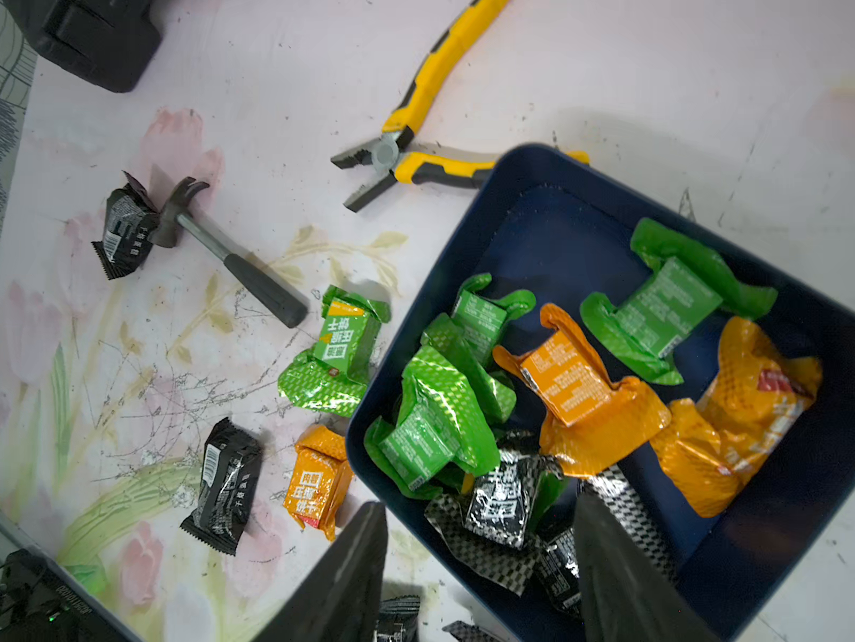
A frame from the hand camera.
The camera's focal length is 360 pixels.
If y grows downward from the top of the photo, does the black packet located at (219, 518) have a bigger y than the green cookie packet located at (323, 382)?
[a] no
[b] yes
[b] yes

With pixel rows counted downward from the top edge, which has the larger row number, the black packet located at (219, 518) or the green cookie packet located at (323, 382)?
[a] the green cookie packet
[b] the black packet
[b] the black packet

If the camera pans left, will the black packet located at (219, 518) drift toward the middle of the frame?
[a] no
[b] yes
[b] yes

